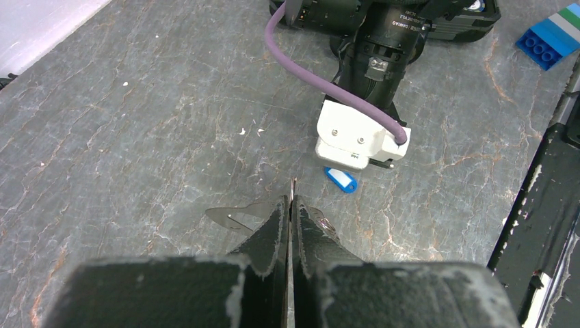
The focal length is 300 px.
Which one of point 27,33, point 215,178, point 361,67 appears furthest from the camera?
point 27,33

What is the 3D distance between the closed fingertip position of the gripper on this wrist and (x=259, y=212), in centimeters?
23.1

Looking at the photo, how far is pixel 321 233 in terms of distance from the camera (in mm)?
98

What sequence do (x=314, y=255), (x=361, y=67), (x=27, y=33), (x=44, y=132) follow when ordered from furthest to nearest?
(x=27, y=33)
(x=44, y=132)
(x=361, y=67)
(x=314, y=255)

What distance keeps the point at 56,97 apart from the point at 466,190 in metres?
0.598

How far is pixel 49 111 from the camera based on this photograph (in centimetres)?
43.0

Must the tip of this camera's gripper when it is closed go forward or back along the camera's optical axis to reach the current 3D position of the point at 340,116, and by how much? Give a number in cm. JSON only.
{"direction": "forward", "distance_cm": 6.9}

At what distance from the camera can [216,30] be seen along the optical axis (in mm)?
481

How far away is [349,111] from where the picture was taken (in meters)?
0.219

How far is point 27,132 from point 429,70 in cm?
59.4

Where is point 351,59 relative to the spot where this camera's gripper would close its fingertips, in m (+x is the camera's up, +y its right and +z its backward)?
(0.115, 0.054, -0.123)

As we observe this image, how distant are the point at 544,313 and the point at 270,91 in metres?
0.431

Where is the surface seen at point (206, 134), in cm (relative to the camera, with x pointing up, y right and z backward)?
(4.2, -12.2, -41.3)

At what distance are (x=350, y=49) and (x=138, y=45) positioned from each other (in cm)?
37.2

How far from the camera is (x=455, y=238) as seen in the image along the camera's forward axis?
0.358m

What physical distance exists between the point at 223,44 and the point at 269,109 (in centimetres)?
14.3

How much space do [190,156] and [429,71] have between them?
14.67 inches

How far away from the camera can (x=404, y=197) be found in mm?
378

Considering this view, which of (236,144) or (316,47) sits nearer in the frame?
(236,144)

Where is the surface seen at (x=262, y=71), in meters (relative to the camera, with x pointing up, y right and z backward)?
(0.143, -0.049, -0.450)

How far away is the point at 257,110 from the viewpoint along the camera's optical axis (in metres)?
0.426

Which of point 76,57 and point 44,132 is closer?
point 44,132

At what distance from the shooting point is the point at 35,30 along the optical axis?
466 millimetres

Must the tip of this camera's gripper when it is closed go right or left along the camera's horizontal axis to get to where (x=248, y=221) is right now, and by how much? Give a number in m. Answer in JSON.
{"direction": "left", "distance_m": 0.055}

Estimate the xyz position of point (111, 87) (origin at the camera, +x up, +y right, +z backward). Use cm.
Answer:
(11.7, -27.6, -44.3)

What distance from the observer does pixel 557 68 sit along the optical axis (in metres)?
0.447
